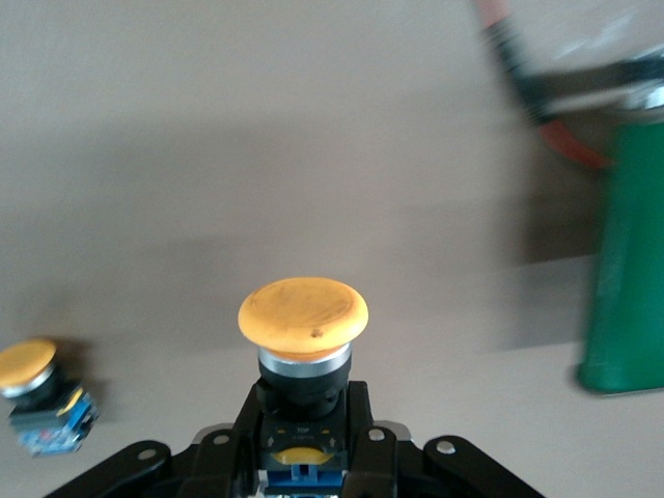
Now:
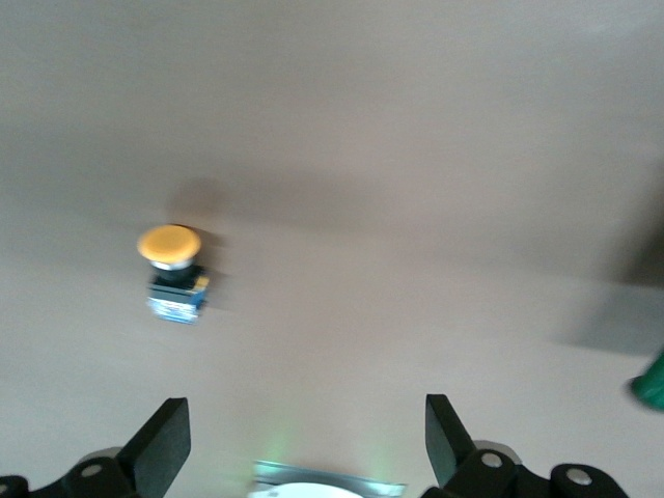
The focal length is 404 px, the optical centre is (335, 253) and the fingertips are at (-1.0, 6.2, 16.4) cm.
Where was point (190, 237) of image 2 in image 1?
[44, 348]
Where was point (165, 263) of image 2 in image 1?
[17, 385]
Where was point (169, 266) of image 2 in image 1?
[23, 388]
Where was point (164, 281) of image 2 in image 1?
[25, 408]
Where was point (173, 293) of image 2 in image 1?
[41, 419]
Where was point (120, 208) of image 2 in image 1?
out of view
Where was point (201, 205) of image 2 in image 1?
[51, 311]
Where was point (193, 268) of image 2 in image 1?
[57, 382]
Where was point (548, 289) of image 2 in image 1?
[456, 294]
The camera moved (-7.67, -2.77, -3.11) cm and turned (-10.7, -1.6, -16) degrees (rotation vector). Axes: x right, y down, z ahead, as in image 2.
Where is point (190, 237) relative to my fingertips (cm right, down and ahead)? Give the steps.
Match in image 1: (44, 348)
Lens distortion: small
With the camera's turn undone = (44, 348) rotated by (10.7, 1.6, 16) degrees = (59, 191)
Shift in x = 59 - 190 = -131 px
Pixels from centre = 59 - 335 = -276 px
Depth = (focal length * move right - pixels from centre * move ahead) / shift = (404 * (-7.67) - (-276) * (-3.11)) / (-131) = (-3098.68 - 858.36) / (-131) = -3957.04 / (-131) = 30.2 cm
Right of the camera = (x - centre x) * depth / focal length = (190 - 335) * 30.2 / 404 = -10.8 cm
Down from the camera = (y - centre y) * depth / focal length = (237 - 253) * 30.2 / 404 = -1.2 cm
From the fingertips = (right, down, depth) - fingertips = (-10.8, -1.2, 30.2) - (-1.0, 6.2, 16.4) = (-9.8, -7.4, 13.8) cm
Between the fingers? no
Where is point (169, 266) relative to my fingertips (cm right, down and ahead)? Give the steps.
Match in image 1: (23, 388)
Lens distortion: small
With the camera's turn undone = (23, 388) rotated by (10.7, 1.6, 16) degrees = (34, 223)
Shift in x = 34 - 169 = -135 px
Pixels from centre = 34 - 335 = -301 px
Depth = (focal length * move right - pixels from centre * move ahead) / shift = (404 * (-7.67) - (-301) * (-3.11)) / (-135) = (-3098.68 - 936.11) / (-135) = -4034.79 / (-135) = 29.9 cm
Right of the camera = (x - centre x) * depth / focal length = (169 - 335) * 29.9 / 404 = -12.3 cm
Down from the camera = (y - centre y) * depth / focal length = (266 - 253) * 29.9 / 404 = 1.0 cm
From the fingertips = (right, down, depth) - fingertips = (-12.3, 1.0, 29.9) - (-1.0, 6.2, 16.4) = (-11.3, -5.2, 13.5) cm
Between the fingers? no
